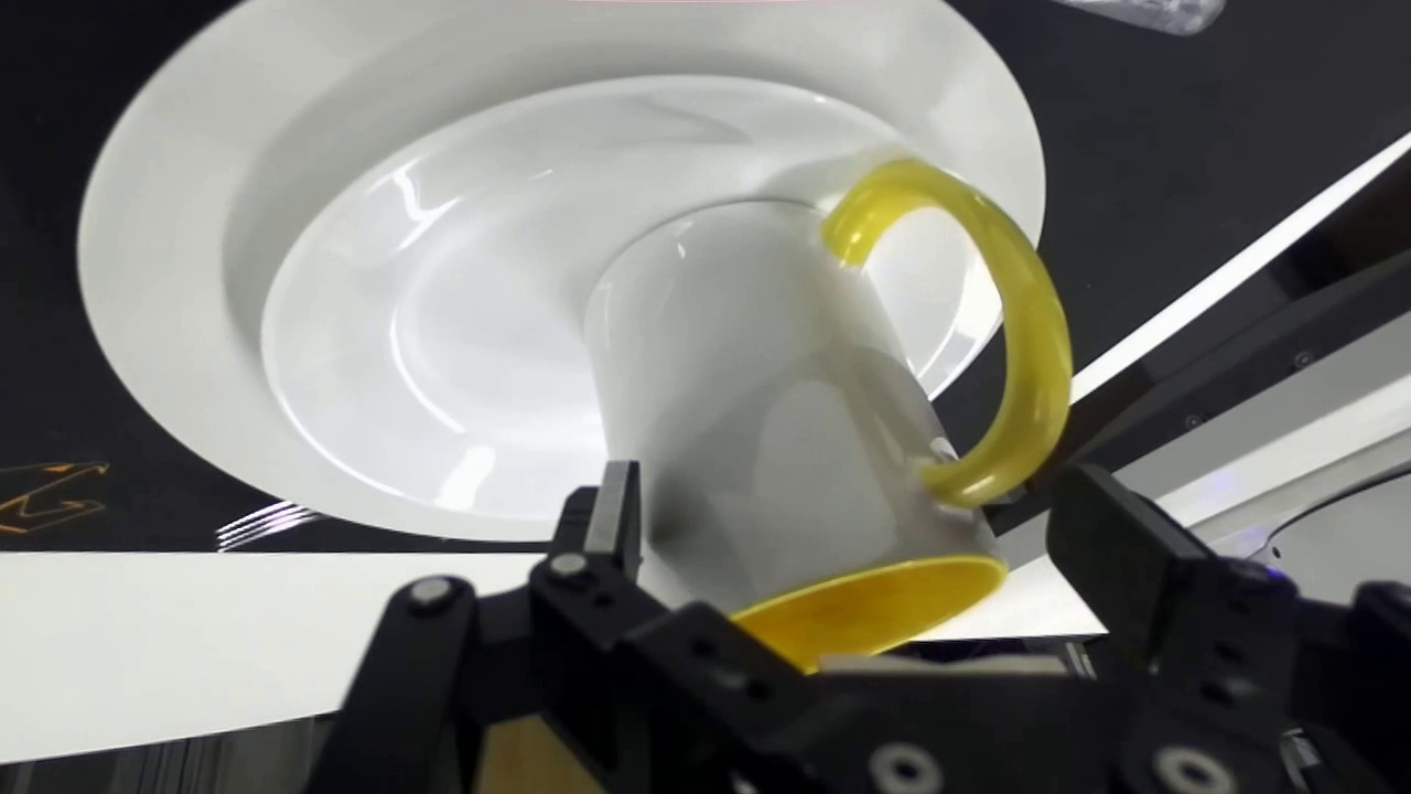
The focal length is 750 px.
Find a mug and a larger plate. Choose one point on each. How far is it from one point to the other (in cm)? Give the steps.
Mug: pixel (816, 527), depth: about 14.4 cm
Larger plate: pixel (311, 84), depth: about 13.2 cm
Gap in the image plane: about 12.0 cm
Depth gap = 14.4 - 13.2 = 1.2 cm
Distance = sqrt(gap in the image plane^2 + depth gap^2) = sqrt(12.0^2 + 1.2^2) = 12.1 cm
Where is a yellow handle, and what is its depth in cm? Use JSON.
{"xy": [908, 185], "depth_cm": 16.3}
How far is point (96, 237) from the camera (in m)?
0.149
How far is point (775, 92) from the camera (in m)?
0.144
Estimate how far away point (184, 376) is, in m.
0.187
